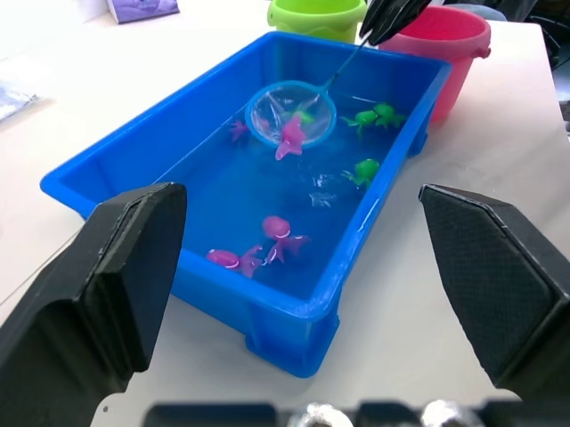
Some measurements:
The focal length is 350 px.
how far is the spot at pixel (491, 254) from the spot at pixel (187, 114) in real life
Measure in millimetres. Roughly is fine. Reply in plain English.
roughly 276 mm
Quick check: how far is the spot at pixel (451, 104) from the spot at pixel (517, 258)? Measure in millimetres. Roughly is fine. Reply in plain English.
About 380 mm, straight-line.
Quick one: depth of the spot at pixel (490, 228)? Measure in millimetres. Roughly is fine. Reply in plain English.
About 69 mm from the camera.
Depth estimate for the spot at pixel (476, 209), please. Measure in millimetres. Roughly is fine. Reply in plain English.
Looks like 73 mm.
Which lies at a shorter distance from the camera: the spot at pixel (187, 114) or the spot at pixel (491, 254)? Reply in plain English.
Pretty sure it's the spot at pixel (491, 254).
